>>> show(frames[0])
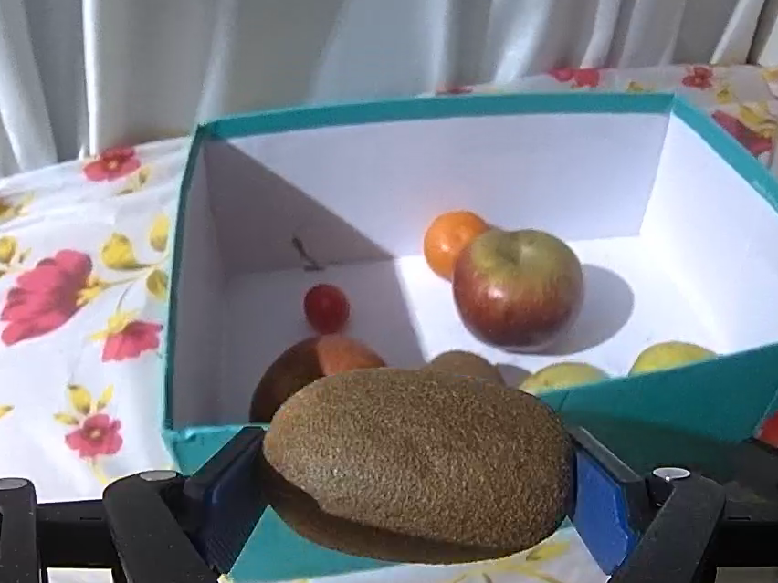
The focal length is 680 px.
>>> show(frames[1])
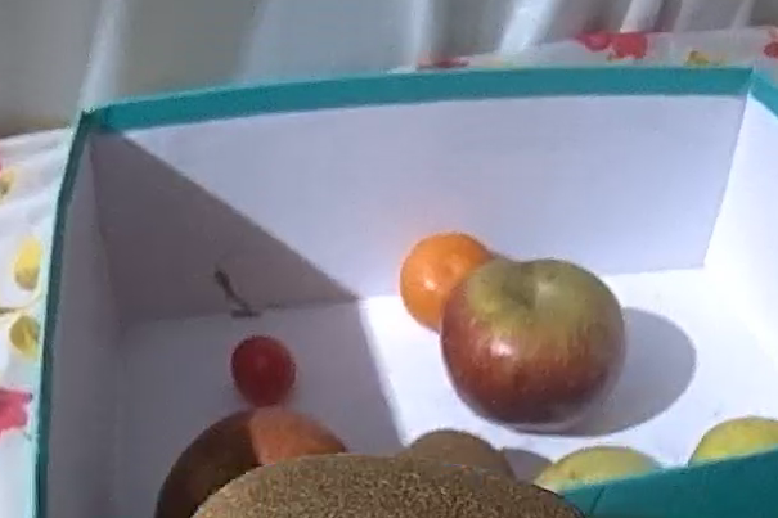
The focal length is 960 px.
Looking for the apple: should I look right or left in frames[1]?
right
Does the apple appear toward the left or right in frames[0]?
right
